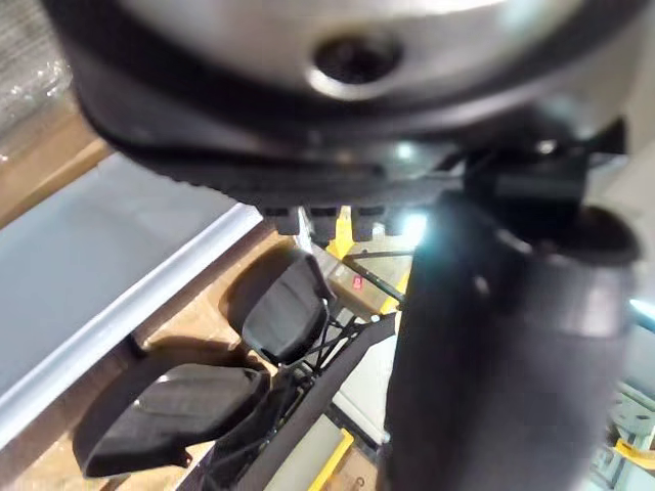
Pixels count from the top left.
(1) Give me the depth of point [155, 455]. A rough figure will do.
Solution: ~388 millimeters
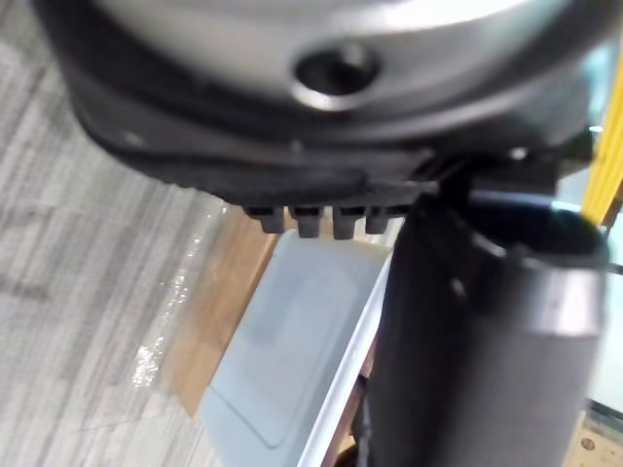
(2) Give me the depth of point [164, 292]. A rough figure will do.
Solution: ~800 millimeters
